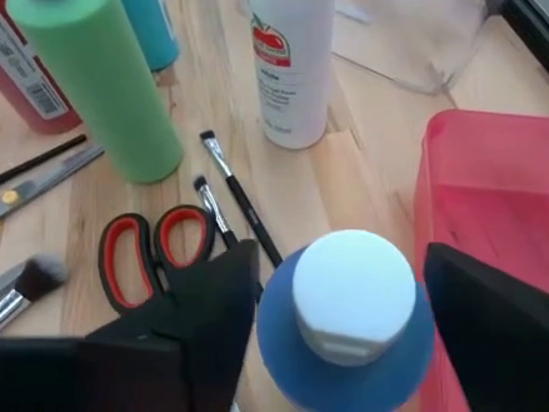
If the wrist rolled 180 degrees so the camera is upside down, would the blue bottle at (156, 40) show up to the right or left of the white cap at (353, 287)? right
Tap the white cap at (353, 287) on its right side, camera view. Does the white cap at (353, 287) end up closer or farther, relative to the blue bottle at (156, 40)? closer
